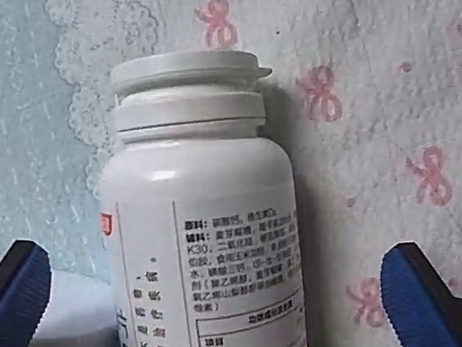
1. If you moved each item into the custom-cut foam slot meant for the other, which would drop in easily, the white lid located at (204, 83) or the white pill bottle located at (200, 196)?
the white lid
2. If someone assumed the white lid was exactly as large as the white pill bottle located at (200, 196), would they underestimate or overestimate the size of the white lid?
overestimate
